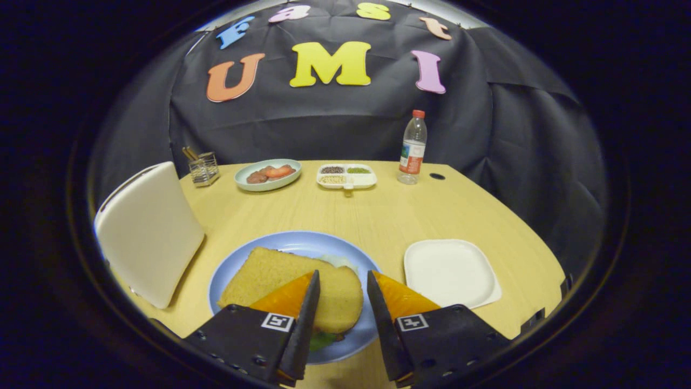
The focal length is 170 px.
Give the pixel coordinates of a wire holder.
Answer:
(204,168)

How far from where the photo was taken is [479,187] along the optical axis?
0.489 m

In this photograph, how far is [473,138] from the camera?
2.350 ft

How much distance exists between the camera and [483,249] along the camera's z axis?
0.229 metres

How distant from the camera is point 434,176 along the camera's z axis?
1.818 feet

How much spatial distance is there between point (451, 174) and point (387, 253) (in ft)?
1.776

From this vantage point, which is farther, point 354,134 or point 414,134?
point 354,134

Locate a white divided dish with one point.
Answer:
[346, 175]

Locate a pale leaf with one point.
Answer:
(339, 261)

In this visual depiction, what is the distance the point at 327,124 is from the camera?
68.0cm

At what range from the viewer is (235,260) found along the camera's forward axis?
0.179m

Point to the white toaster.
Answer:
(148, 233)

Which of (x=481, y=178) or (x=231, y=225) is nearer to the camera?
(x=231, y=225)

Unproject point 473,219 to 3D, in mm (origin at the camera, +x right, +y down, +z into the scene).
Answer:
(278, 55, 319)

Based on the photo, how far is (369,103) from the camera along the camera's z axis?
0.653 meters

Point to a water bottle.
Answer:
[413,148]

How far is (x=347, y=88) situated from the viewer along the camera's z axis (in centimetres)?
60.9

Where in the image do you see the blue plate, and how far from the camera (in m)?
(302, 242), 0.235 m

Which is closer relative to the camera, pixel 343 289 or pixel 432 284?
pixel 343 289

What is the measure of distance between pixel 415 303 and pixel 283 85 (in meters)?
0.864

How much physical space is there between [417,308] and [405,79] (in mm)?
898

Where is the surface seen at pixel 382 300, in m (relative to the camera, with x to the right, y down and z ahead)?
(0.020, 0.075, 0.091)

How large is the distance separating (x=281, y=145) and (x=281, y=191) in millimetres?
395
